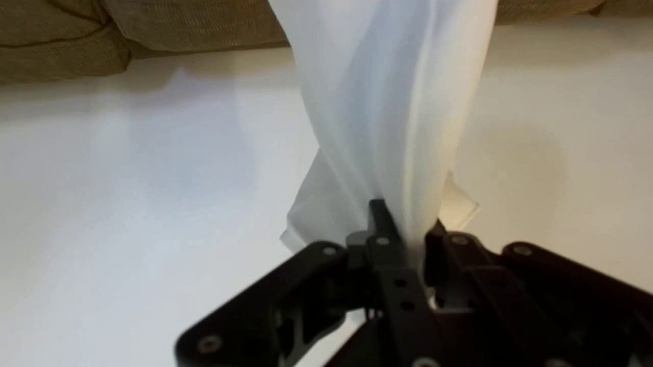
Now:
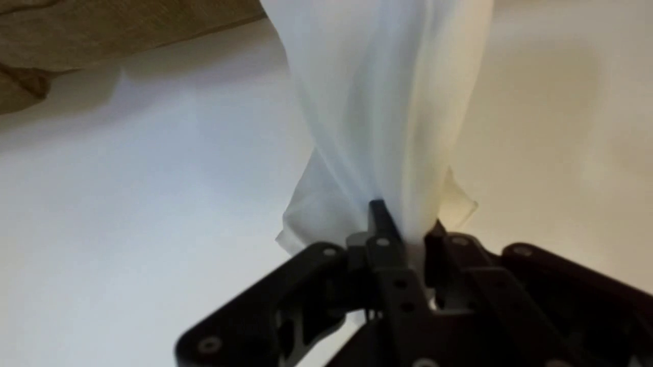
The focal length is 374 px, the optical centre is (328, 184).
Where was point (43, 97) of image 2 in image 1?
[125, 69]
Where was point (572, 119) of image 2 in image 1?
[528, 152]
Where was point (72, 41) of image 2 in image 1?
[186, 26]
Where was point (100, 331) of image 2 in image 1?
[112, 286]
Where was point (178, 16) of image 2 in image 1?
[265, 24]
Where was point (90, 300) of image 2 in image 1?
[109, 255]
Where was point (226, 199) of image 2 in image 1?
[254, 179]
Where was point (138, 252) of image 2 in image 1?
[166, 216]
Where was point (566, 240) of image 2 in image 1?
hidden
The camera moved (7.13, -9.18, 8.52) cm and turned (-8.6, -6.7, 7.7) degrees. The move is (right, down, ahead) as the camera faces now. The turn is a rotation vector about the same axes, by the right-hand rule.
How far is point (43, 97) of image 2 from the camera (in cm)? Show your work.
Match in image 1: (125, 69)
Lens distortion: small
Corrected for the turn = (125, 69) rotated by (8.6, 6.7, -7.7) degrees = (153, 39)
Parallax in x = 153 − 43 = 110 px
Pixels from centre = 153 − 328 = -175 px
Depth = (focal length × move right − pixels from centre × move ahead) / parallax = (374 × 7.13 − (-175) × 8.52) / 110 = (2666.62 − (-1491)) / 110 = 4157.62 / 110 = 37.8 cm
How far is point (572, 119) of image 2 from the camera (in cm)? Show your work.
Match in image 1: (528, 152)
Lens distortion: small
Corrected for the turn = (528, 152) rotated by (8.6, 6.7, -7.7) degrees = (585, 57)
Parallax in y = 57 − 119 = -62 px
Pixels from centre = 57 − 184 = -127 px
Depth = (focal length × move down − pixels from centre × move ahead) / parallax = (374 × (-9.18) − (-127) × 8.52) / (-62) = (-3433.32 − (-1082.04)) / (-62) = -2351.28 / (-62) = 37.9 cm
